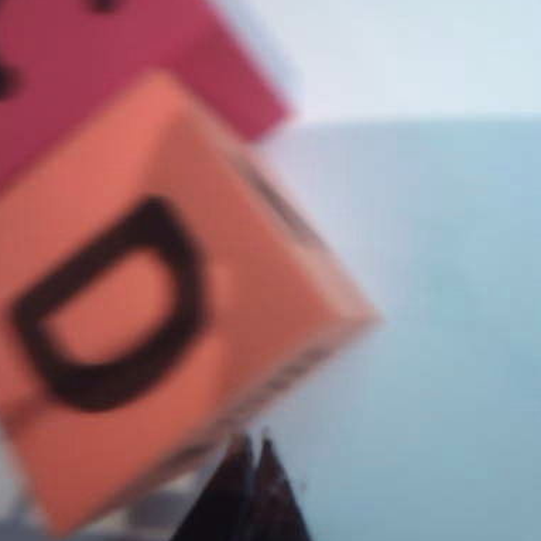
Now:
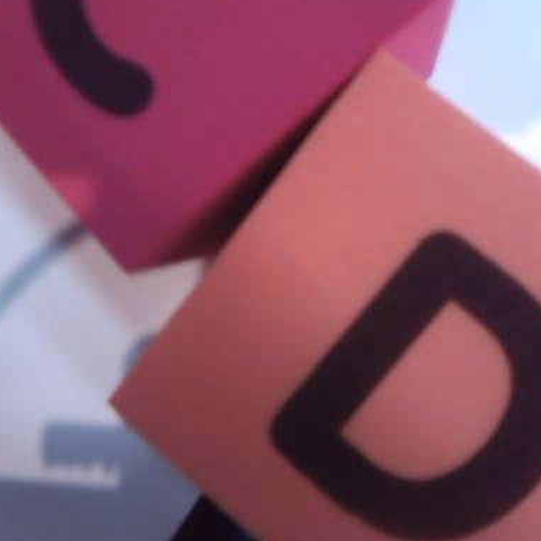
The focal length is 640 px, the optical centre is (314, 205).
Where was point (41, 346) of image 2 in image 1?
hidden
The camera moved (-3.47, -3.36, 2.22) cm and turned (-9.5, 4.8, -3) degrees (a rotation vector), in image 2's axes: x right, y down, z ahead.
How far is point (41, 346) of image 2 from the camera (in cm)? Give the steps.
In image 1: hidden, so can't triangulate
Estimated depth ≈ 12.8 cm
